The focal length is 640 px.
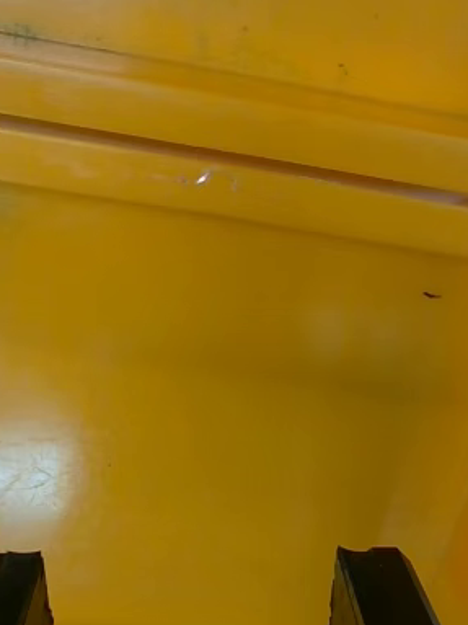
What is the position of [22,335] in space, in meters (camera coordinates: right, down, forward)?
(-0.087, 0.009, 0.259)

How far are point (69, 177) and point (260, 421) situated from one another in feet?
0.502

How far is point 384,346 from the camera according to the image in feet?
0.915

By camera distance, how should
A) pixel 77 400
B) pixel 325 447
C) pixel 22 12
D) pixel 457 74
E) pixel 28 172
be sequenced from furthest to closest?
1. pixel 325 447
2. pixel 77 400
3. pixel 457 74
4. pixel 22 12
5. pixel 28 172

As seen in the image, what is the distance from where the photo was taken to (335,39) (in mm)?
228

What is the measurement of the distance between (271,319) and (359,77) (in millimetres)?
100

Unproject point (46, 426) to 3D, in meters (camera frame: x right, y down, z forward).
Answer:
(-0.081, 0.049, 0.277)

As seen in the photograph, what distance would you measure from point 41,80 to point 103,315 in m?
0.115

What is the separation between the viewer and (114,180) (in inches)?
6.90

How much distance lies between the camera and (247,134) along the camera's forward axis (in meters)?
0.174

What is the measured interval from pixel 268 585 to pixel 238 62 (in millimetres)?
244

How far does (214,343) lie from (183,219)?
0.180 ft

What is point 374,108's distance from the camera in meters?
0.237

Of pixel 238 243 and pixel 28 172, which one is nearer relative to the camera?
pixel 28 172

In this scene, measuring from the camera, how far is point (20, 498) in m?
0.290

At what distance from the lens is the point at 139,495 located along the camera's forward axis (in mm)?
296

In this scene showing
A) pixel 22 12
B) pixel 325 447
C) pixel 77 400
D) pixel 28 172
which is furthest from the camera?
pixel 325 447

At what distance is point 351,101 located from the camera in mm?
236

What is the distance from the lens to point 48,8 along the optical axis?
21.2 cm

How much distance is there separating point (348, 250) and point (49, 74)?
0.140 metres

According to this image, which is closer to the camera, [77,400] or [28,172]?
[28,172]

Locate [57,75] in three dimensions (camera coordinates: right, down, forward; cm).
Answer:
(-4.7, -6.3, 16.3)

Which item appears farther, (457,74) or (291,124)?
(457,74)
